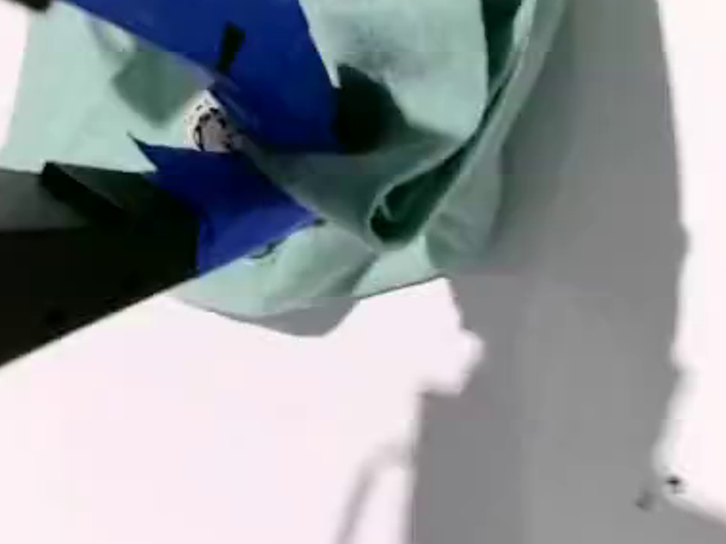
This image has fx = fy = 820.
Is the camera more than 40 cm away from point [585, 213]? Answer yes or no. No.
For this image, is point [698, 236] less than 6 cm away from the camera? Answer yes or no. No.
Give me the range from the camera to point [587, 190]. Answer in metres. Somewhere near 0.158 m.
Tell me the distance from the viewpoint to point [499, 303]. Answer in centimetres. 17.4 cm.
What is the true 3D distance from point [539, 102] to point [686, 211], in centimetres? ~3.7 cm
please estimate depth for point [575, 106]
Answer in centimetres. Around 15.6 cm.
